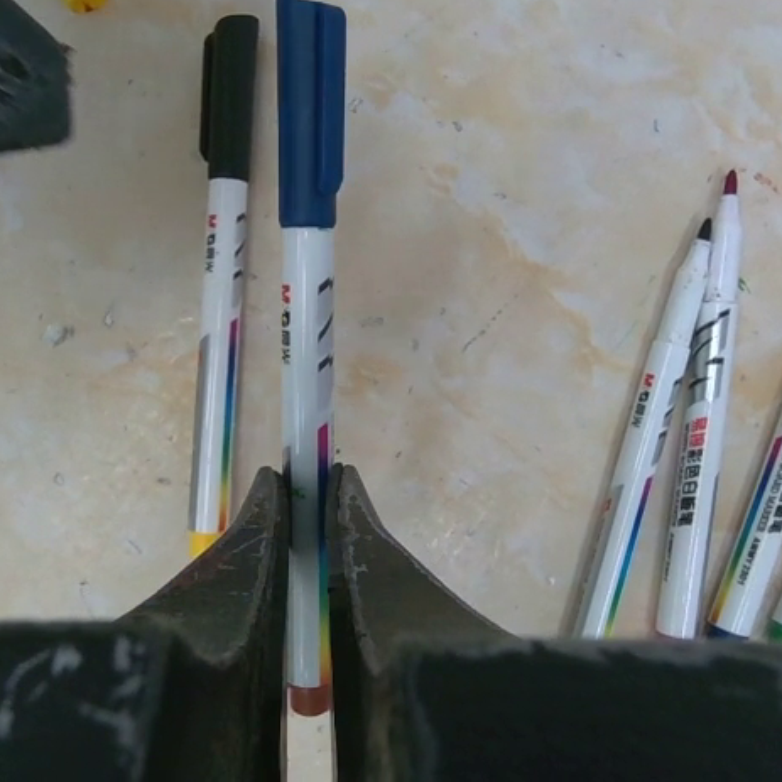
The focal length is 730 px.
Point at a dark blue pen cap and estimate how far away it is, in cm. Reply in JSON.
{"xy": [306, 21], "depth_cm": 12.7}
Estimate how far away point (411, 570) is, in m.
0.09
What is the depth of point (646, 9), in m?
0.20
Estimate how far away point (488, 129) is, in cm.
19.9
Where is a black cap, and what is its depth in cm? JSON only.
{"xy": [227, 76], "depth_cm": 18.5}
